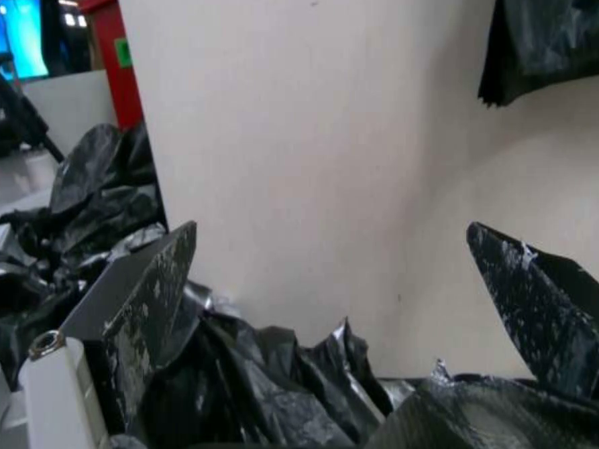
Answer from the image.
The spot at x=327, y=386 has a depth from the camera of 16.0 inches.
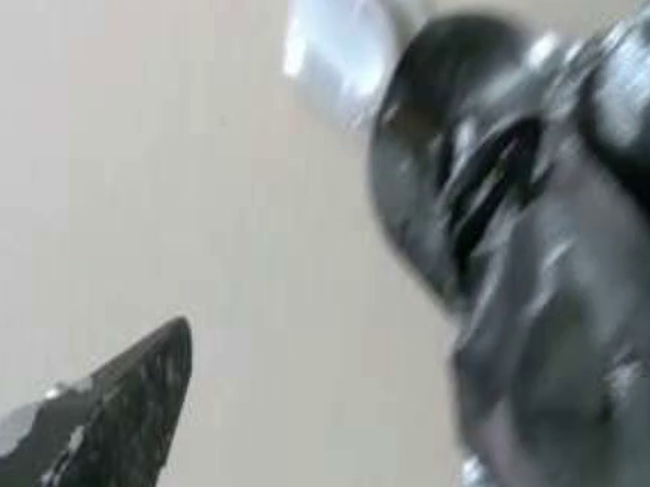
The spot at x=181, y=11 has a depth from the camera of 10.8 inches.
